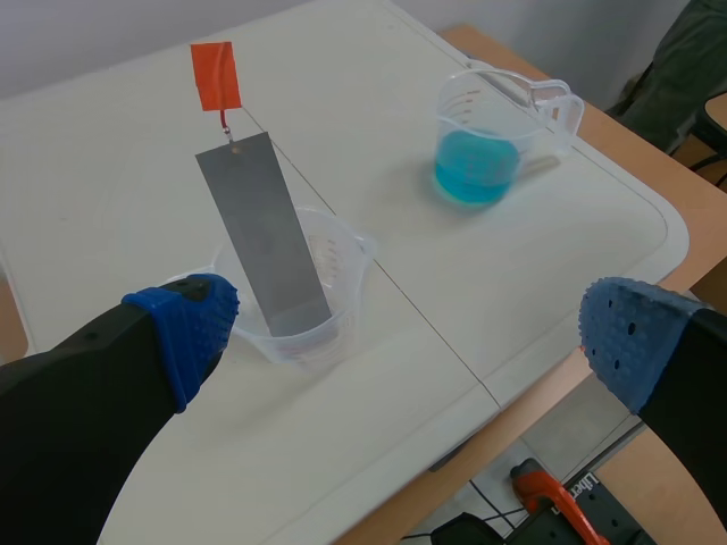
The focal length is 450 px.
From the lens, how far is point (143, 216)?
1.286ft

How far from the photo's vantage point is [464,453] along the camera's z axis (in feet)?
1.670

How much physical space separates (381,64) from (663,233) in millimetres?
354

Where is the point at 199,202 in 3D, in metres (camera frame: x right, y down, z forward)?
(-0.152, -0.071, 0.403)

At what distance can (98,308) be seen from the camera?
0.340 m

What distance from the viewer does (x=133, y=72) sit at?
1.644ft

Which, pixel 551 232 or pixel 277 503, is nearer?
pixel 277 503

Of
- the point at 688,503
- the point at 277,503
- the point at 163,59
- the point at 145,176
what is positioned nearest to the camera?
the point at 277,503

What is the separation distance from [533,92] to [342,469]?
0.344 m

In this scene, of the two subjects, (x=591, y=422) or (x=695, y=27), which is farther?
(x=695, y=27)

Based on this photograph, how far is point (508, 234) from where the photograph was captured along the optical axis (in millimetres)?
395

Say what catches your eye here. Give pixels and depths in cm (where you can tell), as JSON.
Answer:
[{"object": "metal plate", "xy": [265, 233], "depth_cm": 28.4}, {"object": "orange handle", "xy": [216, 76]}, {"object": "clear beaker", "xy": [337, 273]}]

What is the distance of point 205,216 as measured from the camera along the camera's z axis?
395 millimetres

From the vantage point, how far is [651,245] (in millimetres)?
393

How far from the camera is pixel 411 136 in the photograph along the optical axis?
0.460 m

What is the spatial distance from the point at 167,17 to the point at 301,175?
16.49 inches

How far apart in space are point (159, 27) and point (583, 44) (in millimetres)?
1190

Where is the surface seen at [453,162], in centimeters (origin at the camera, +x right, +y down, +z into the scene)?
(7.5, -10.2, 38.6)
